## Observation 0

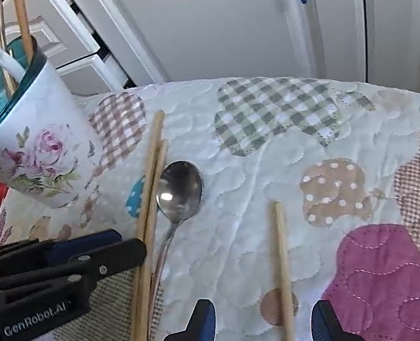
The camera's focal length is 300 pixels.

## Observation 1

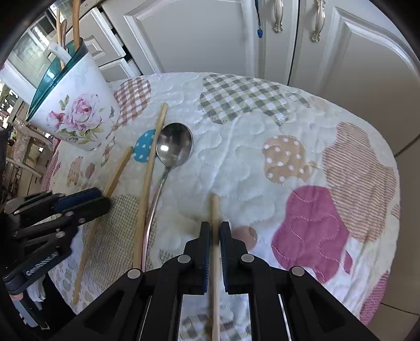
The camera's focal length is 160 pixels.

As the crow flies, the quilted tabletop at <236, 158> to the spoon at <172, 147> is 2.3 inches.
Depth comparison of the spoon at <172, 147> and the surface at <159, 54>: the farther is the surface at <159, 54>.
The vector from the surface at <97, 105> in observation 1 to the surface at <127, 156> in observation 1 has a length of 3.3 inches.
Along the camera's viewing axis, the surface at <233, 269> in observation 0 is 6.9 inches out.
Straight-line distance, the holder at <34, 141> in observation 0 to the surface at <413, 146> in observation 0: 11.2 inches.
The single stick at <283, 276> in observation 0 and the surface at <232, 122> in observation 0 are 5.2 inches apart.
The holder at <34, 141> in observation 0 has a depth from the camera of 8.6 inches.
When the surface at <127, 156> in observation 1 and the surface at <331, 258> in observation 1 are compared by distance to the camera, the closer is the surface at <331, 258> in observation 1.
